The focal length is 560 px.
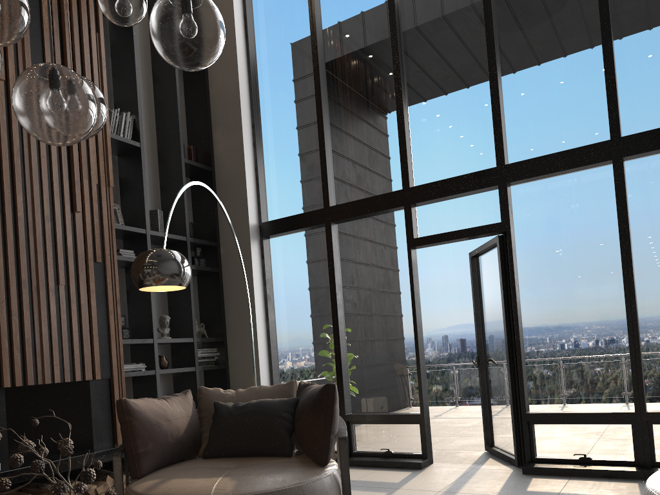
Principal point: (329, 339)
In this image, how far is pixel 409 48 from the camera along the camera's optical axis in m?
5.20

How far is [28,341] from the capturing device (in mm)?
4052

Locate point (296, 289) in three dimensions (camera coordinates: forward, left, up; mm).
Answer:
(5912, 348, 520)

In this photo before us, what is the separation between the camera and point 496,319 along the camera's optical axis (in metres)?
5.09

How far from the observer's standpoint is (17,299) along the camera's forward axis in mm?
4030

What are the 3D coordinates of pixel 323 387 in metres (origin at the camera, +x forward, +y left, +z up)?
(3.50, 0.04, -0.30)

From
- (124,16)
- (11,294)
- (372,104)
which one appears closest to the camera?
(124,16)

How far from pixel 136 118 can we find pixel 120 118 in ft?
0.53

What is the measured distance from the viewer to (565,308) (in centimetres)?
453

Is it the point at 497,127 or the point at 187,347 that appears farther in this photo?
the point at 187,347

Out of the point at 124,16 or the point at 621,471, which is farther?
the point at 621,471

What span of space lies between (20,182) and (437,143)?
341 centimetres

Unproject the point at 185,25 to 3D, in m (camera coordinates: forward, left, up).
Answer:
(1.71, 0.44, 0.95)

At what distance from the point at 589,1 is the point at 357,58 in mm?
2068

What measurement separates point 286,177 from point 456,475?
3468mm

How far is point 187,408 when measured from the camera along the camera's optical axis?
398cm

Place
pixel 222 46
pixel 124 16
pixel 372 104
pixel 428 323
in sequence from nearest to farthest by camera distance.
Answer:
pixel 222 46
pixel 124 16
pixel 372 104
pixel 428 323

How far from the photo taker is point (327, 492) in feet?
10.7

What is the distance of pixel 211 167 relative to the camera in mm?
6081

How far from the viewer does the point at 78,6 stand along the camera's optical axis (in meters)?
4.66

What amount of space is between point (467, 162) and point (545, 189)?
28.5 inches

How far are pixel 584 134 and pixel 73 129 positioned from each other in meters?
4.01

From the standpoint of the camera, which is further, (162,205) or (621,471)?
(162,205)
